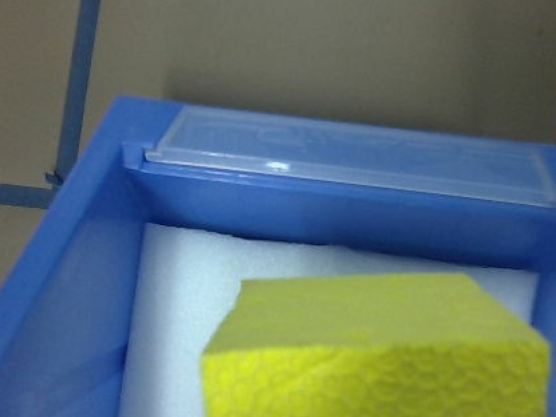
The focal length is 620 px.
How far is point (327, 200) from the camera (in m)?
0.243
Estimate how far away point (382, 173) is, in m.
0.245
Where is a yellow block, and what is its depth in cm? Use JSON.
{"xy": [377, 397], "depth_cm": 11.5}
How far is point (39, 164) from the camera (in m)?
0.313
